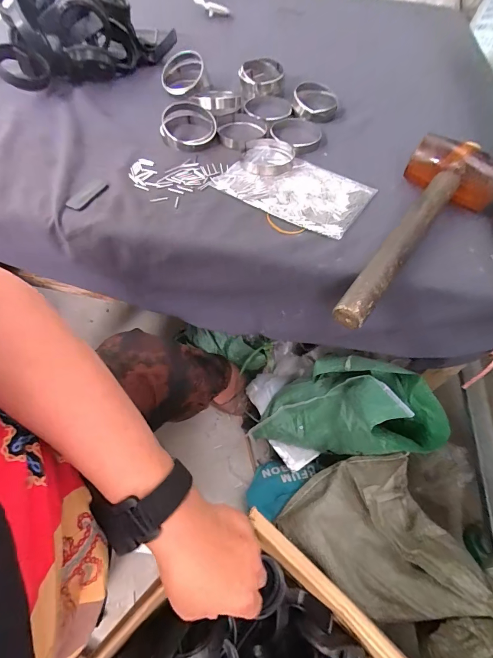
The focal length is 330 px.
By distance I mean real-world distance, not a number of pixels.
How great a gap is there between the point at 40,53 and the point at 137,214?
1.073ft

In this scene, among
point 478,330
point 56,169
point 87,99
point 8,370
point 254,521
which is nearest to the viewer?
point 8,370

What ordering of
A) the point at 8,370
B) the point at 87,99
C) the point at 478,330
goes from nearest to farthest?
the point at 8,370 → the point at 478,330 → the point at 87,99

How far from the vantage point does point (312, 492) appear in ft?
1.799

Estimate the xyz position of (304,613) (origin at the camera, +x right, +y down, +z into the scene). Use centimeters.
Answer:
(7.7, 37.6, 43.8)

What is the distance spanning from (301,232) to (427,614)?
0.518 m

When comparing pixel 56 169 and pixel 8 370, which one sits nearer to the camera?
pixel 8 370

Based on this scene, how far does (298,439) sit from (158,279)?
1.230 ft

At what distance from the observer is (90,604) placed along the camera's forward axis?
273mm

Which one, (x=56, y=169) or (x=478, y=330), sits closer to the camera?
(x=478, y=330)

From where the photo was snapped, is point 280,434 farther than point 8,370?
Yes

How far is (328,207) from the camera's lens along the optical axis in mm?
386

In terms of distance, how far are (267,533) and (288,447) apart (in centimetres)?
28.2

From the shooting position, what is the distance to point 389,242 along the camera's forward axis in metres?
0.332

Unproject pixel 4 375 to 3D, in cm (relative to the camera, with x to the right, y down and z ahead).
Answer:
(-15.6, 3.0, 21.3)

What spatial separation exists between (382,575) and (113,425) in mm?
462

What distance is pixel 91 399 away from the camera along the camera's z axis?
233 mm

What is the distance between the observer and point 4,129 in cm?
45.1

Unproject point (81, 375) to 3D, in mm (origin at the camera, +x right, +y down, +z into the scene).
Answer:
(-116, 33, 233)

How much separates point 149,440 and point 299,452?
399 millimetres

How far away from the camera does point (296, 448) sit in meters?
0.593

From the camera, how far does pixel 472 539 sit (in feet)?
2.008

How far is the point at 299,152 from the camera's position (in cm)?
45.0
